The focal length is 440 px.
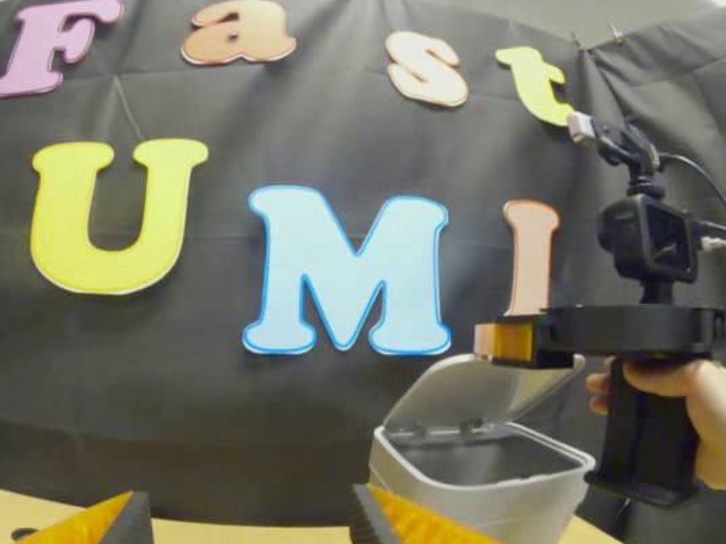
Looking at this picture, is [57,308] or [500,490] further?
[57,308]

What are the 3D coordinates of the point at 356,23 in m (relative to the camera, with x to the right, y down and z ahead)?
(0.034, -0.711, 0.942)

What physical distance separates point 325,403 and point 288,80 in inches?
29.71

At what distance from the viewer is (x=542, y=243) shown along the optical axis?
964 mm

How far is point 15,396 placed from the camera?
589 millimetres

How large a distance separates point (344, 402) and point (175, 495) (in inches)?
14.96

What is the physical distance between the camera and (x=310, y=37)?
0.90 metres

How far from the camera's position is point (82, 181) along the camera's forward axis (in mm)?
693

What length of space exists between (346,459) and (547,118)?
42.02 inches

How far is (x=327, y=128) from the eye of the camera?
859mm

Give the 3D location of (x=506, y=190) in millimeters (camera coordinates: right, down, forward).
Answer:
(341, -213, 958)

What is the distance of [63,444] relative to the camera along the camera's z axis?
23.79 inches

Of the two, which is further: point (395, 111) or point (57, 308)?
point (395, 111)

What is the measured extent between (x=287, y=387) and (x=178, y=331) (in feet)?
0.74

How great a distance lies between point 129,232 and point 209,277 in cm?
18.4

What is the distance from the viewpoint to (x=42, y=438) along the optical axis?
59.3 centimetres

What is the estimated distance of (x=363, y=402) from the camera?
77.0cm

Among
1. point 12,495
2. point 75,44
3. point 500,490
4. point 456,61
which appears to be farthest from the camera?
point 456,61

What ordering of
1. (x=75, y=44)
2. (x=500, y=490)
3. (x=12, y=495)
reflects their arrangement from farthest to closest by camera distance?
(x=75, y=44)
(x=12, y=495)
(x=500, y=490)

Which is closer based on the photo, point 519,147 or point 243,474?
point 243,474

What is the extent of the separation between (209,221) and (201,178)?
0.336ft

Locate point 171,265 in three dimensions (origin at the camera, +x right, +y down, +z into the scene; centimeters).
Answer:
(-33.8, -1.8, 71.9)

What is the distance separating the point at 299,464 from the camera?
0.72m
